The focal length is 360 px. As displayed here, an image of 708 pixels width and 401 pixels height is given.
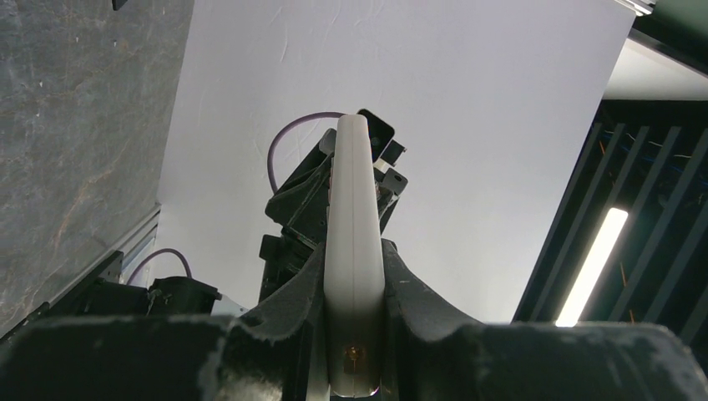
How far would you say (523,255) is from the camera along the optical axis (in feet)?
3.077

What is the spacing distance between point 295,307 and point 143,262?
73.7cm

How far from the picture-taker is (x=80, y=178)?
0.369 meters

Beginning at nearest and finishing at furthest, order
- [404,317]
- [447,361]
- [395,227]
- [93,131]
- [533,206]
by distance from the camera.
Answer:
[447,361], [404,317], [93,131], [395,227], [533,206]

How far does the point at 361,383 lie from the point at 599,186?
9.445 feet

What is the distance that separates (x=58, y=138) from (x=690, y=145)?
284.7cm

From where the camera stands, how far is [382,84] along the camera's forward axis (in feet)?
2.474

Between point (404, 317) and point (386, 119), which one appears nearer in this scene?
point (404, 317)

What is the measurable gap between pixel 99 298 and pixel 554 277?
2.851 m

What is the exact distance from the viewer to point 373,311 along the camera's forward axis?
9.2 cm

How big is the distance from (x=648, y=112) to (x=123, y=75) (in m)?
2.808

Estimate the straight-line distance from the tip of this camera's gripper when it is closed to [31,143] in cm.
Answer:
29.3

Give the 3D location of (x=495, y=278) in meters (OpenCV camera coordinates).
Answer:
(0.356, 0.202, 0.943)

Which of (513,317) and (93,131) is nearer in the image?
(93,131)

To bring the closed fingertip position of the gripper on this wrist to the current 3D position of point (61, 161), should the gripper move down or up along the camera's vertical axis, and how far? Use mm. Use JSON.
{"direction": "up", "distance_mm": 55}

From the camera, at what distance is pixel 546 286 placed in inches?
105.47

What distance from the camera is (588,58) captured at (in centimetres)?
81.3

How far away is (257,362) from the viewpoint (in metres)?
0.046

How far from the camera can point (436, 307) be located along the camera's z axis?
3.16 inches

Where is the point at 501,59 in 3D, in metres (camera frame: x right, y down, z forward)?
(0.309, -0.310, 0.784)

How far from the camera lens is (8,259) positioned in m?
0.288

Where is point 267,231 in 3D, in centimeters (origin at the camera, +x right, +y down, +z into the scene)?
(-20.0, 6.5, 78.3)

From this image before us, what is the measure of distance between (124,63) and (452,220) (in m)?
0.704

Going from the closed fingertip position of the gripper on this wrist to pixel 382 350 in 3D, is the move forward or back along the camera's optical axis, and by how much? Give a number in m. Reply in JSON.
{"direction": "back", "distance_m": 0.052}

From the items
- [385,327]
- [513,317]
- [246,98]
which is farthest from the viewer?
[513,317]

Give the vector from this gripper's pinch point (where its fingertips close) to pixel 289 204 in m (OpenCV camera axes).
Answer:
(-0.048, -0.017, 0.106)
